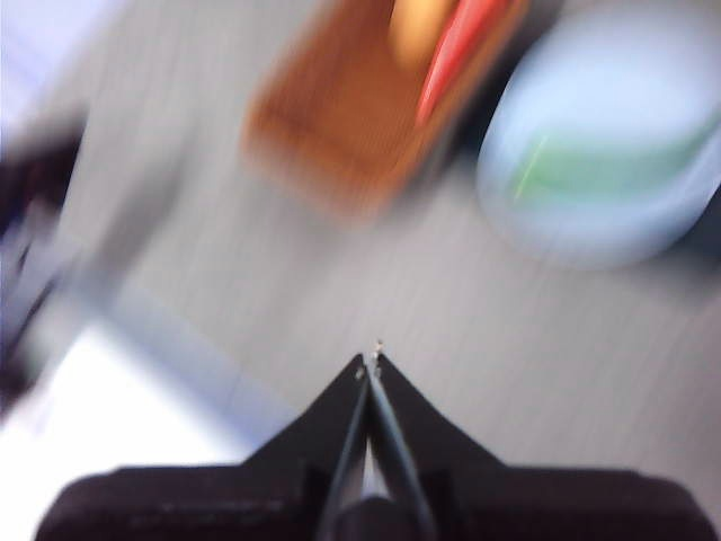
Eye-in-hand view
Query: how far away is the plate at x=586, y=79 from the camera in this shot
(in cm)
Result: Around 48.6 cm.
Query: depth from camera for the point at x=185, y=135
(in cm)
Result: Its depth is about 64.6 cm.
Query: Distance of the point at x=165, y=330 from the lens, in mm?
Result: 541 mm.
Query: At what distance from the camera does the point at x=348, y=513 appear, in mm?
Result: 80 mm from the camera.
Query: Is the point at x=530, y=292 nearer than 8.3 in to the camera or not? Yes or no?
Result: no
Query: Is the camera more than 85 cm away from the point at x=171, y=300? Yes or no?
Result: no
